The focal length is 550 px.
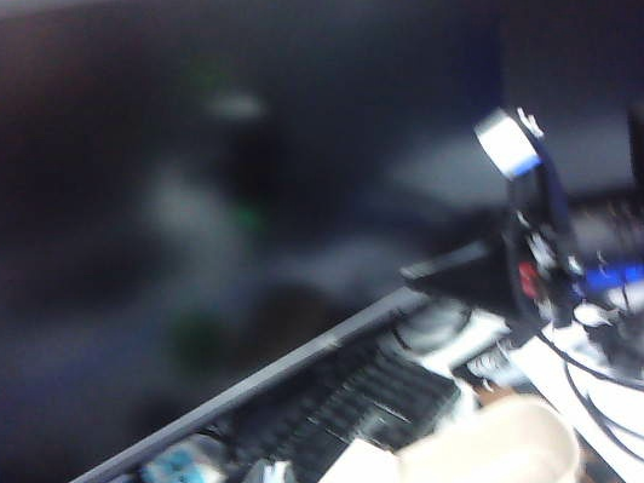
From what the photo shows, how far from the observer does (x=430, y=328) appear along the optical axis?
31.75 inches

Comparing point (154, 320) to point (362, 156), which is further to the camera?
point (362, 156)

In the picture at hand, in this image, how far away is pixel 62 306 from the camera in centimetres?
41.5

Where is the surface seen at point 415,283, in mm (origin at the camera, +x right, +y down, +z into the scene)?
(69, 31, 404)

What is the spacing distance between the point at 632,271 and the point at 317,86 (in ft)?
0.958

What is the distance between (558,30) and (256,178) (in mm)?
416

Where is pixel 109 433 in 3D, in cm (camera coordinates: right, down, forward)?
(-17.9, 16.2, 46.3)

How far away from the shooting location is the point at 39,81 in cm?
36.8

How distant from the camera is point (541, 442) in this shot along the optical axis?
52.6 cm

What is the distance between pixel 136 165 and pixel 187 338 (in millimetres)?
157

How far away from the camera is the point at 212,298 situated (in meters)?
0.485

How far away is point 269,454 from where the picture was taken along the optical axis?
1.895 ft

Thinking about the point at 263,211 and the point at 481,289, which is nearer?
the point at 481,289

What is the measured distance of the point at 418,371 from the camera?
2.161 ft

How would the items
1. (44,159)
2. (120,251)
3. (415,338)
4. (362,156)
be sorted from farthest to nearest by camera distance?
1. (415,338)
2. (362,156)
3. (120,251)
4. (44,159)

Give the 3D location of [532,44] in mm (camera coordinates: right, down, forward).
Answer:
(240, -225, 633)

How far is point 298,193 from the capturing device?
1.668ft

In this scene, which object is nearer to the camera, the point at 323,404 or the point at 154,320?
the point at 154,320

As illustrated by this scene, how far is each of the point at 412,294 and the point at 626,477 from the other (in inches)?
10.69

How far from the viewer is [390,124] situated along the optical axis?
551mm

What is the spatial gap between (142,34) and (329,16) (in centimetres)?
16.6

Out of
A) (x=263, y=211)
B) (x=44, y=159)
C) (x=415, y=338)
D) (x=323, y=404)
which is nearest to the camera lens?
(x=44, y=159)

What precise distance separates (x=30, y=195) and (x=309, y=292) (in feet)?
0.857
